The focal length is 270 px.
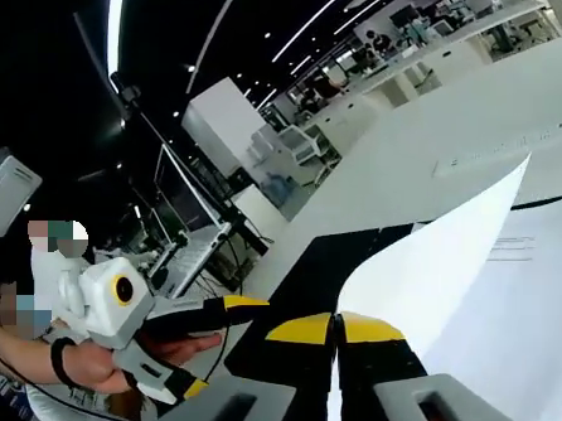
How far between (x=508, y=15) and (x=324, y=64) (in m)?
4.232

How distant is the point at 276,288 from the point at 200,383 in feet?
1.138

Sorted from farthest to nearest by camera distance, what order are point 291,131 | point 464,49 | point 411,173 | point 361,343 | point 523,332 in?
1. point 291,131
2. point 464,49
3. point 411,173
4. point 523,332
5. point 361,343

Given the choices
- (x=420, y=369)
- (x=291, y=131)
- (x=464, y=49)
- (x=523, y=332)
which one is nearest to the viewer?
(x=420, y=369)

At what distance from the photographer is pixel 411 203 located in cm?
38.3

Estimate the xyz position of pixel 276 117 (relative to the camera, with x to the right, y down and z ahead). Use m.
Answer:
(-0.133, -1.900, 5.268)

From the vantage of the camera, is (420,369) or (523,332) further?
(523,332)

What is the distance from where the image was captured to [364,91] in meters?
2.361

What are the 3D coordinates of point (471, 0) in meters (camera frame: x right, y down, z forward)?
(2.675, -3.208, 2.246)

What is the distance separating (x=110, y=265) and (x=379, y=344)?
223 millimetres

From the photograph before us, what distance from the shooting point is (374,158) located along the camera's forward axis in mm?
671

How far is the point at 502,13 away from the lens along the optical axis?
1.318 m

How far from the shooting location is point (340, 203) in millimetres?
593

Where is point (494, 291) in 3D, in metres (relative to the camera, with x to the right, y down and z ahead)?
(0.176, 0.073, 0.163)

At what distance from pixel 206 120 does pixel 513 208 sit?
15.336 ft

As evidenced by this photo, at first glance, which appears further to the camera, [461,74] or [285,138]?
[285,138]

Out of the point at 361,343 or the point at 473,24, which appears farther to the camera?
the point at 473,24

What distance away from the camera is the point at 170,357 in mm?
232

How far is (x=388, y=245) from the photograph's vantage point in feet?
1.144

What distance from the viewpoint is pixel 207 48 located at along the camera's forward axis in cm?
329.1

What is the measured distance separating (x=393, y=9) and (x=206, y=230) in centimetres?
575.3

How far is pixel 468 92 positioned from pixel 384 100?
223.0 centimetres

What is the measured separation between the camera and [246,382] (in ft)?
0.196
